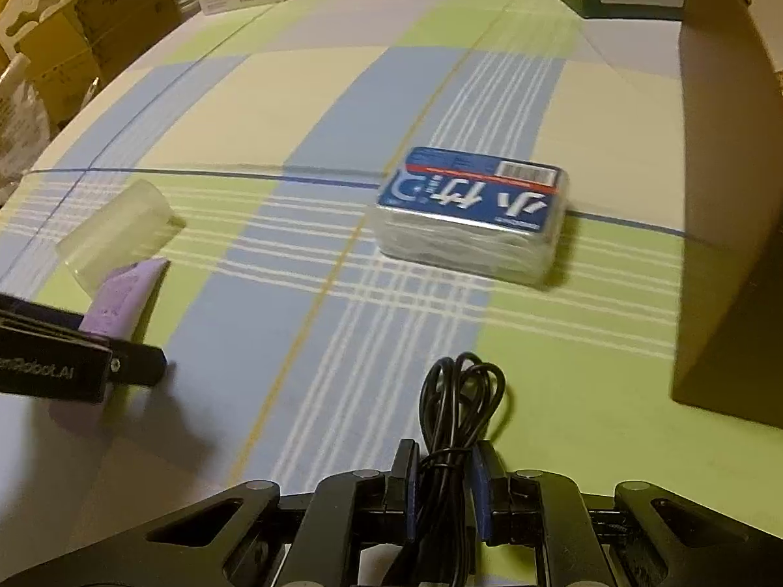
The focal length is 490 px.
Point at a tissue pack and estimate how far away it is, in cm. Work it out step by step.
Pixel: (479, 210)
Edge pixels: (378, 194), (561, 229)
Apparent span = sqrt((561 - 378)**2 + (229 - 194)**2) = 186 px
Actual span ~ 8.1 cm
Depth = focal length * actual span / apparent span = 490 * 8.1 / 186 = 21.3 cm
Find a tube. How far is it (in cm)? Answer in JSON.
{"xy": [119, 295], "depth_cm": 21.3}
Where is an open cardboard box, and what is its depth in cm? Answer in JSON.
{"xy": [745, 198], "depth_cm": 11.9}
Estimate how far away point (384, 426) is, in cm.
18.0
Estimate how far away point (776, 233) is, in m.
0.094
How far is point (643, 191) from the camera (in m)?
0.237
